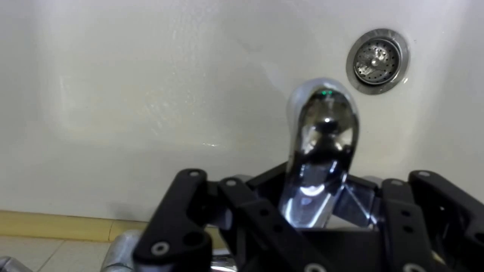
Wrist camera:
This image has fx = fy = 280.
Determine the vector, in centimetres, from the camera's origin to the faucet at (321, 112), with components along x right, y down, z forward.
(3.6, -1.1, 12.7)
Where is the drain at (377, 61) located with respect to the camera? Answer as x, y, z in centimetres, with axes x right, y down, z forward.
(23.2, -13.1, 48.4)
